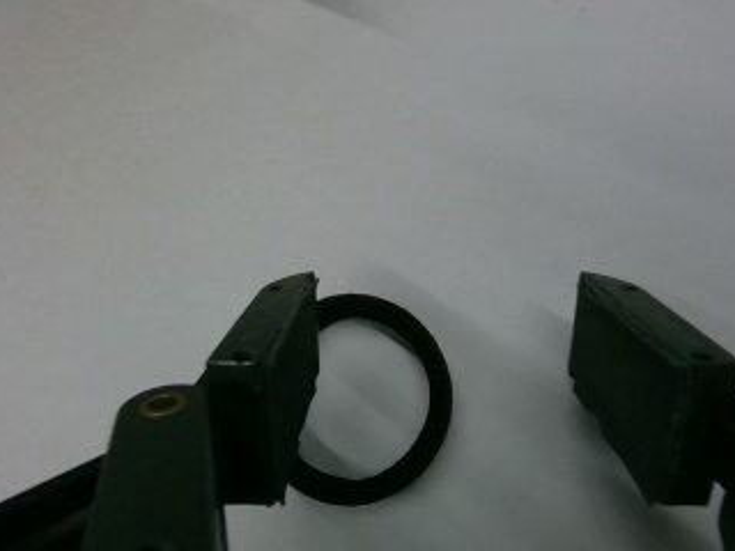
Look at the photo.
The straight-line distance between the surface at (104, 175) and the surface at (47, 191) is 0.020 meters.
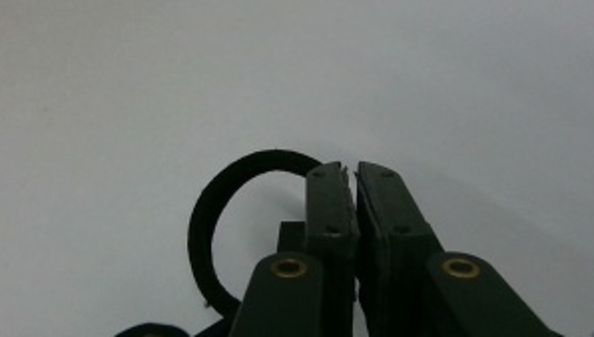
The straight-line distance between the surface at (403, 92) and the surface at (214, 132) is 0.070 meters.
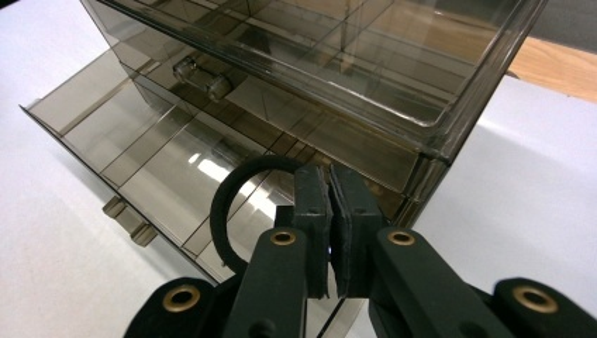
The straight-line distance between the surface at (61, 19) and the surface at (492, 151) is 0.482 meters.
